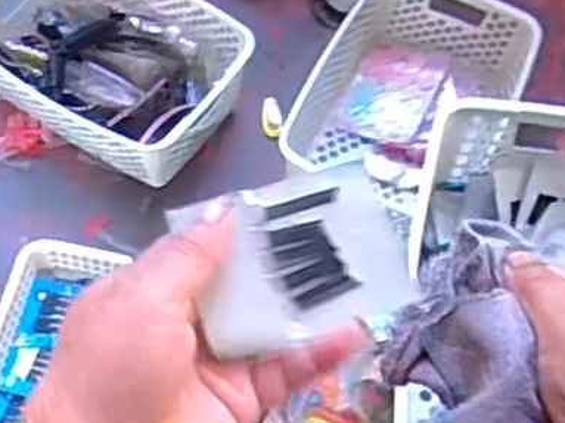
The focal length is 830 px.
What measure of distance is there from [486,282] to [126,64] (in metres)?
0.664

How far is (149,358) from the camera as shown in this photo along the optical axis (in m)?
0.268

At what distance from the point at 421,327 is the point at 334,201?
0.072 m

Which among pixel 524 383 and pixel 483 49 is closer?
pixel 524 383

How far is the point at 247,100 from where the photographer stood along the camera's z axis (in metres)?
0.999

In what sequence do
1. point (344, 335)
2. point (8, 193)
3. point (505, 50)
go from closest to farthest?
point (344, 335) < point (8, 193) < point (505, 50)

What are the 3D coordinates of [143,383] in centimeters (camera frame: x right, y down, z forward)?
(-4.5, 5.7, 26.8)

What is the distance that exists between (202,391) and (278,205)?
0.262 ft

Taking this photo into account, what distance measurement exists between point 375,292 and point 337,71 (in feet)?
2.202

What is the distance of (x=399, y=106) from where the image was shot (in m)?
1.002

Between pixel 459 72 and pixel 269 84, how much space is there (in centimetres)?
22.9

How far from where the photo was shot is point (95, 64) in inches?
37.01

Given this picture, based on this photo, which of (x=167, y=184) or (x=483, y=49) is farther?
(x=483, y=49)

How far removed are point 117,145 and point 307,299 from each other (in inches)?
22.06

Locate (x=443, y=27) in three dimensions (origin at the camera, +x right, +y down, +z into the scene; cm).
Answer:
(18.5, -21.6, 103.2)

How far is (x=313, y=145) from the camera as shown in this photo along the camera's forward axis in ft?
3.184

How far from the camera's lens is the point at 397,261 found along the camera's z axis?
13.47 inches

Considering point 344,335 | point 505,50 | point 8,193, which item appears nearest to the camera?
point 344,335

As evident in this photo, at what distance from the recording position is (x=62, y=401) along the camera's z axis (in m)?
0.268

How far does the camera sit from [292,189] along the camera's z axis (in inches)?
13.46

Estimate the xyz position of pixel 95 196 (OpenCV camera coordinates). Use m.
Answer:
(-0.214, -0.017, 0.937)

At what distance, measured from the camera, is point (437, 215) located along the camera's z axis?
67.4 centimetres

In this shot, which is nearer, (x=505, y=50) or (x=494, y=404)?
(x=494, y=404)
